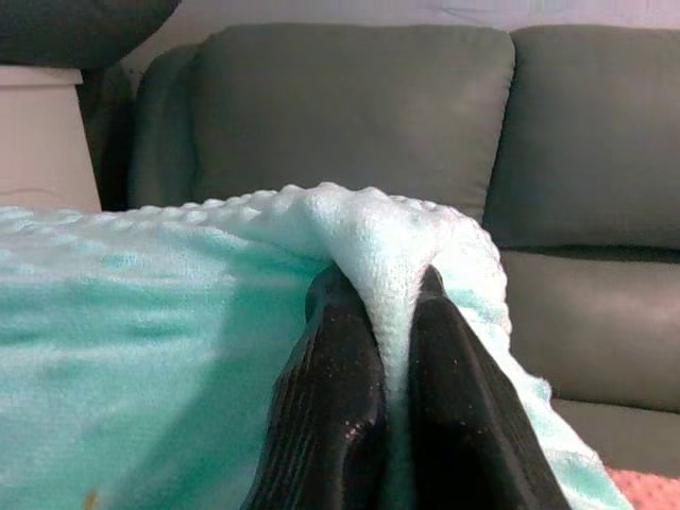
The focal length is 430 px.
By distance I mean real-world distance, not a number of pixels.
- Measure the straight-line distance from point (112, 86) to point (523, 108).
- Roughly 799 millimeters.
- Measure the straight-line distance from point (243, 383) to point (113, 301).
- Roughly 39 millimeters.
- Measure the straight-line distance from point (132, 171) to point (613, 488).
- Roughly 906 millimeters.
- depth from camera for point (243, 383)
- Roughly 92 millimeters.
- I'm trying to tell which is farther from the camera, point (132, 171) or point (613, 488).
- Point (132, 171).
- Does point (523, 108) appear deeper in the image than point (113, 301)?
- Yes.
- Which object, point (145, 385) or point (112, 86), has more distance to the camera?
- Point (112, 86).
